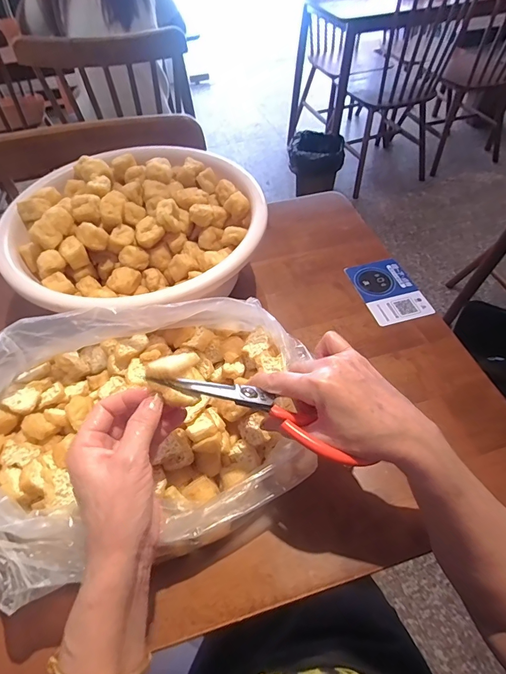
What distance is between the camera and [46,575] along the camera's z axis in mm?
282

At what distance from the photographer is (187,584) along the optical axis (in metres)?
0.347

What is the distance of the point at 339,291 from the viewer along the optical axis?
58.1 cm

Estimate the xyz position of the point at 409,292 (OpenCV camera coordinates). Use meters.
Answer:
(0.239, -0.068, 0.573)

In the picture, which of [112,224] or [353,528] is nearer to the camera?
[353,528]

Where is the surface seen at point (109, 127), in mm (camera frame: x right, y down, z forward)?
(-252, -367, 659)

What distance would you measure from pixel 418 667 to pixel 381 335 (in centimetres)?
41.3

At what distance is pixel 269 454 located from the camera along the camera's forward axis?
1.310 ft

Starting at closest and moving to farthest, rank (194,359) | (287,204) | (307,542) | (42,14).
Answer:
1. (194,359)
2. (307,542)
3. (287,204)
4. (42,14)

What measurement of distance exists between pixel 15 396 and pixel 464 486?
40.5 cm

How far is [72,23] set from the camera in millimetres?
1119

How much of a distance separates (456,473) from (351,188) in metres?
2.151

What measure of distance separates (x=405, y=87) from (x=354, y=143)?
0.340 meters

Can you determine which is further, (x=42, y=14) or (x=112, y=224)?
(x=42, y=14)

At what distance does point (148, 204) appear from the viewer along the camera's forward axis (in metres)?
0.530

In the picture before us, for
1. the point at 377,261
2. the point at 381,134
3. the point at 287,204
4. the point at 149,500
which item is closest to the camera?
the point at 149,500

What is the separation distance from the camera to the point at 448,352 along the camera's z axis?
502 mm

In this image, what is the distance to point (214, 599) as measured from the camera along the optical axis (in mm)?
340

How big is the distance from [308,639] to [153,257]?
50.9 cm

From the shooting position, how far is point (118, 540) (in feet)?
0.779

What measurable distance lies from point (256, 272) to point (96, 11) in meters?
1.083

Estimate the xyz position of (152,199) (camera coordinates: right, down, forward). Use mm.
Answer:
(-141, -194, 530)

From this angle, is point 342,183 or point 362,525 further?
point 342,183
